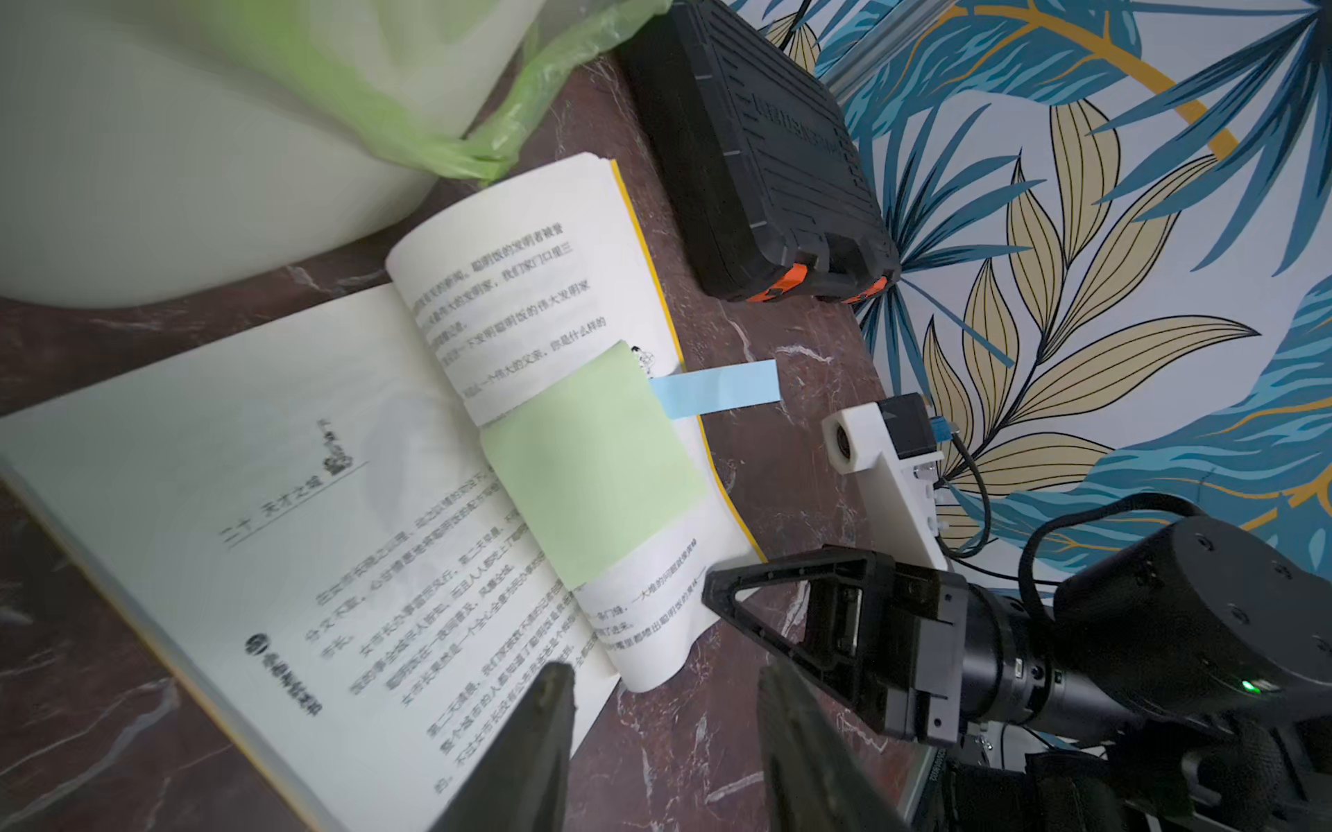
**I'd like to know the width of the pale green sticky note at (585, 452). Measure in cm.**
7.5 cm

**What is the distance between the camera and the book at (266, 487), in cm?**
Approximately 16.6 cm.

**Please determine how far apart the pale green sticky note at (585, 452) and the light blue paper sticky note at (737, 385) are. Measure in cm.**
About 7.3 cm.

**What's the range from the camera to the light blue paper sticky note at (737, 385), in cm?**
21.2 cm from the camera.

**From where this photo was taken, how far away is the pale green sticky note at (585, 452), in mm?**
It's about 198 mm away.

